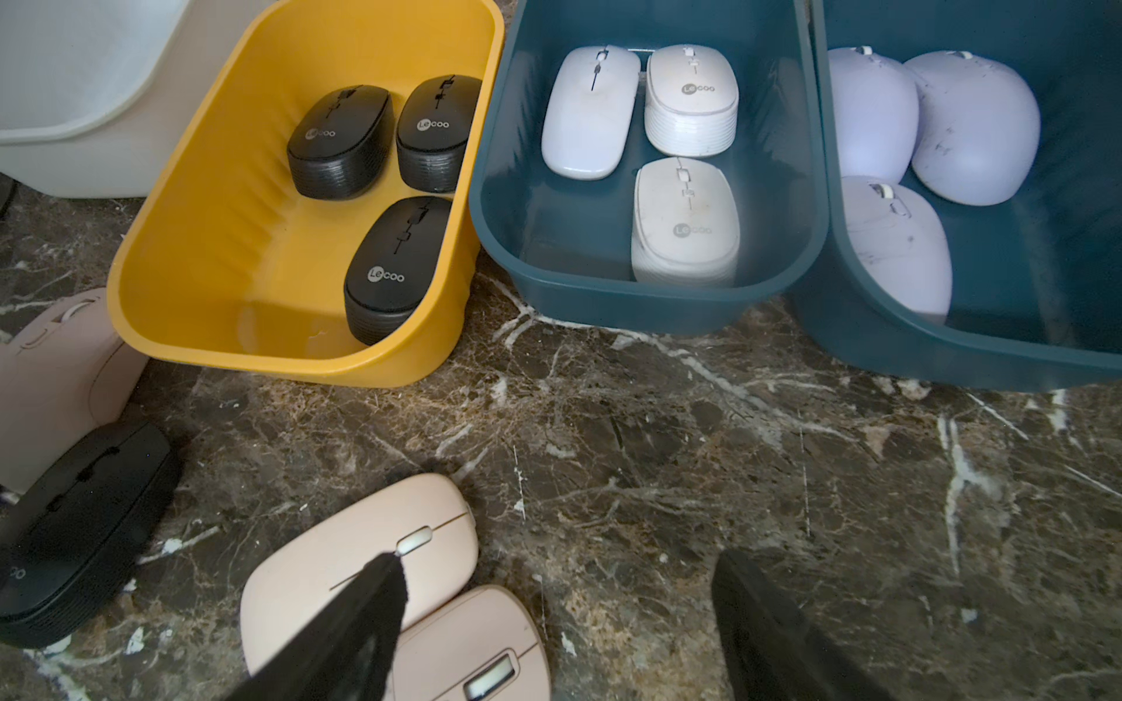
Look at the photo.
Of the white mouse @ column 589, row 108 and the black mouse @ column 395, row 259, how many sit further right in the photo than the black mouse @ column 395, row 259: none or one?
One.
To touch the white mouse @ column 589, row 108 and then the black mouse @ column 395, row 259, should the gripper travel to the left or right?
Left.
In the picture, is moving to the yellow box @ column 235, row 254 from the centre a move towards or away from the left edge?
Towards.
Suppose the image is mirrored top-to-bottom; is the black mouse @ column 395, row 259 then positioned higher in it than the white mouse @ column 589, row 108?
Yes.
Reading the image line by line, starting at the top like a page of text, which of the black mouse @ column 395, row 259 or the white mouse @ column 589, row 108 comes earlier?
The white mouse.
